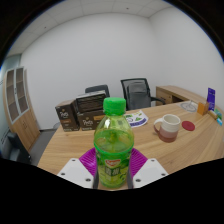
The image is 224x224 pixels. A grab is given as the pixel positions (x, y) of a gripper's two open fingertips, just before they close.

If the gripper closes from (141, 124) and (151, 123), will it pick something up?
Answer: No

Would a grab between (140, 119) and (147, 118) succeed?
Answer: Yes

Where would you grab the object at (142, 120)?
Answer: [[138, 119], [149, 118]]

